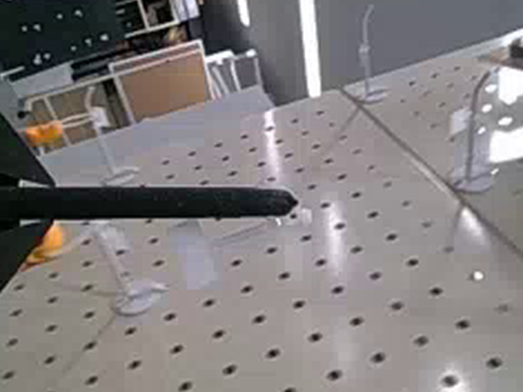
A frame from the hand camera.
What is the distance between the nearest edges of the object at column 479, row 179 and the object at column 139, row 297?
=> ~24.6 cm.
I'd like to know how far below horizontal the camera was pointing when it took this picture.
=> ~38 degrees.
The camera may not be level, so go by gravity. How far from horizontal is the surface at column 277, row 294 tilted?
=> ~0 degrees.
